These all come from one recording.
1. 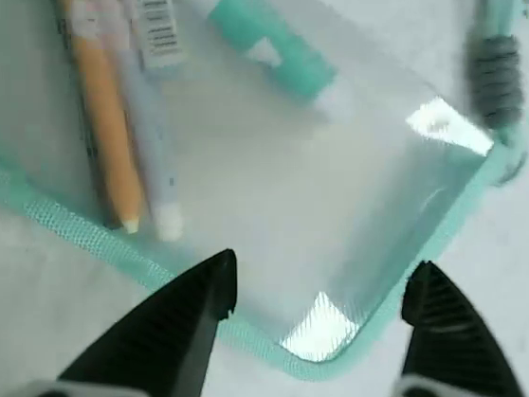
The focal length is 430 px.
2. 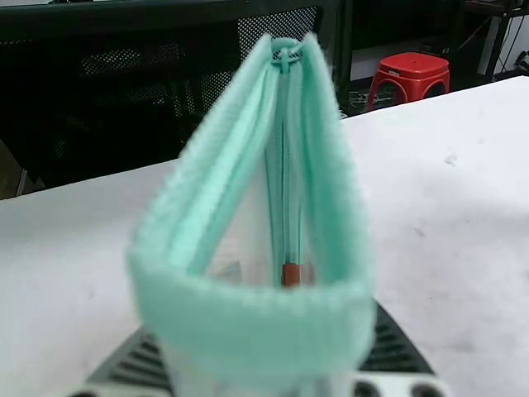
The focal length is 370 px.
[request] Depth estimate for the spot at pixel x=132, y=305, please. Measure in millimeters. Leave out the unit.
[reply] 294
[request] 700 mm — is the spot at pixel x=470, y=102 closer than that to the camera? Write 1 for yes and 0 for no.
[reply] 1
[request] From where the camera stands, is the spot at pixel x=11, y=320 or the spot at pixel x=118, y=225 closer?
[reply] spot at pixel x=11, y=320
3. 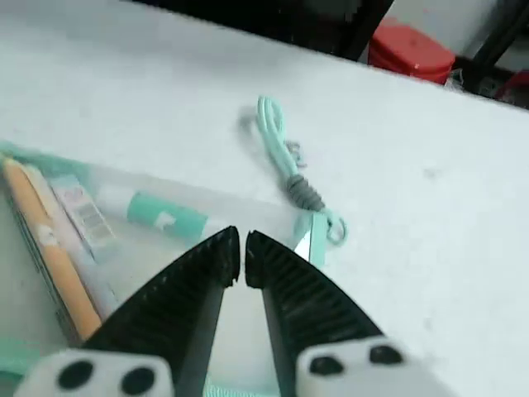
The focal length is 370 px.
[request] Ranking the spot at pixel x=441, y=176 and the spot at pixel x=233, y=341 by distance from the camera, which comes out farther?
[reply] spot at pixel x=441, y=176
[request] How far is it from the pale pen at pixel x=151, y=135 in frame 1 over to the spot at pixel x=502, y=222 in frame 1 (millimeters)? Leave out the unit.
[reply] 165
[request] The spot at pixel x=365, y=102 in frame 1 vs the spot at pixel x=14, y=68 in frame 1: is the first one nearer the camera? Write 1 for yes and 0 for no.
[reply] 0
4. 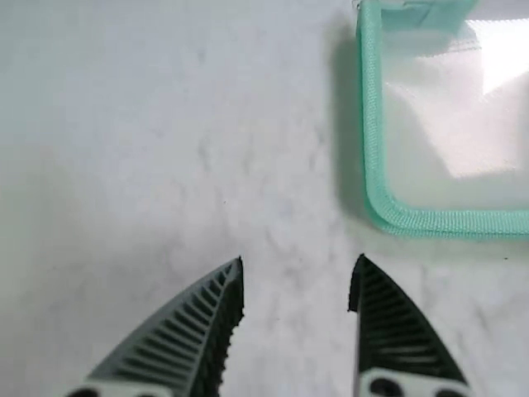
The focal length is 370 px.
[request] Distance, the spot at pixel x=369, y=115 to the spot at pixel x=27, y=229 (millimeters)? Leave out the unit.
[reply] 198
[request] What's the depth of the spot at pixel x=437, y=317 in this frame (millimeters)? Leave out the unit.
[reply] 180
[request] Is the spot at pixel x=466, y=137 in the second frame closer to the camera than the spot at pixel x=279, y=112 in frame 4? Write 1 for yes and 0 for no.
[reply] 0
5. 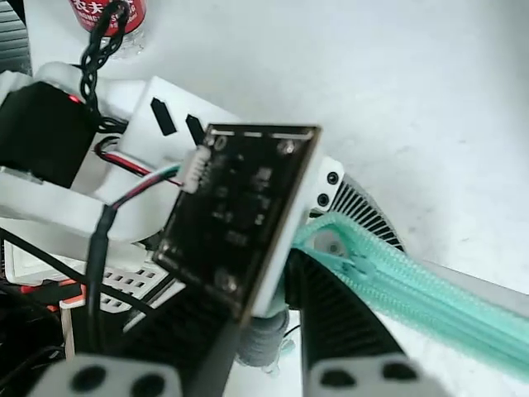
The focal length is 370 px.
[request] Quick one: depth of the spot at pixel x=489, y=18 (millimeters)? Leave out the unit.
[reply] 357
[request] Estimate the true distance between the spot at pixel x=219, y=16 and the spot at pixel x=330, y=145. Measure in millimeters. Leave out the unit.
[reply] 150
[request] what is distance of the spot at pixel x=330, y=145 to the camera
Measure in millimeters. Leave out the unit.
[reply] 324
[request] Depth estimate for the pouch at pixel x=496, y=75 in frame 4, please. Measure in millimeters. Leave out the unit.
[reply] 201
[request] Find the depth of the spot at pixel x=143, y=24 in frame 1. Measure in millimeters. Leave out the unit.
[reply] 172
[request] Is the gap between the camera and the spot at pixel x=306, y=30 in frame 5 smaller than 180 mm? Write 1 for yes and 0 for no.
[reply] 0
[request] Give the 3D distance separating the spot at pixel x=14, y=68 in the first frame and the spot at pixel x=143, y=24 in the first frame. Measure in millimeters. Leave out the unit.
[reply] 52
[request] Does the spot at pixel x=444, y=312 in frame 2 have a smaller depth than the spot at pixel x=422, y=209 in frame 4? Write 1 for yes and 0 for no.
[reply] 0
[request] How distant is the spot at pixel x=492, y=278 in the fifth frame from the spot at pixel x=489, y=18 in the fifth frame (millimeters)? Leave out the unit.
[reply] 244
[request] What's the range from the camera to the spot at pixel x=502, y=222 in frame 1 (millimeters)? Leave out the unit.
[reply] 202
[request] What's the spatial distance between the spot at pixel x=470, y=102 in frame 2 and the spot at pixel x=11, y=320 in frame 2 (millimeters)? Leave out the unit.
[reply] 596
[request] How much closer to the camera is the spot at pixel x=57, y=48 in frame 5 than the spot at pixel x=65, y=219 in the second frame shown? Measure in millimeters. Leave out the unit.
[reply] 69
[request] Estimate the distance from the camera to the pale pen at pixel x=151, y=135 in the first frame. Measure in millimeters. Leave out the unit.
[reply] 171
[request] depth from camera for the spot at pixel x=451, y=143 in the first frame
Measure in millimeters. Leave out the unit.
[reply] 197
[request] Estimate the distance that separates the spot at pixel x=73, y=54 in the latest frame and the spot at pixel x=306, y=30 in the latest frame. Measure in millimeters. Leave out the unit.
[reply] 203
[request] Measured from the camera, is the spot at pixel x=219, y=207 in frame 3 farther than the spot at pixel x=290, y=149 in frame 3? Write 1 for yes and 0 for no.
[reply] 0
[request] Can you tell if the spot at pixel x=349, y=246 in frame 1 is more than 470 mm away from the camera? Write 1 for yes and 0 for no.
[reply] 0
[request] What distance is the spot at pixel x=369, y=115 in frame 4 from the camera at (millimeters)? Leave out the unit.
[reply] 189
